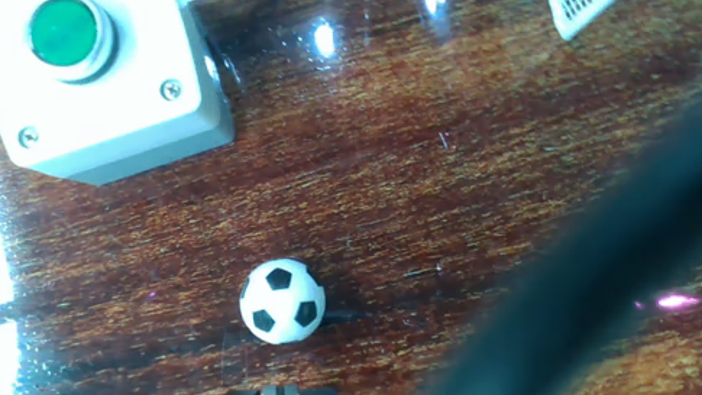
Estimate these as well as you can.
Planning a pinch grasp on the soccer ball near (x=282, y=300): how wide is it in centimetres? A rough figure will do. 3
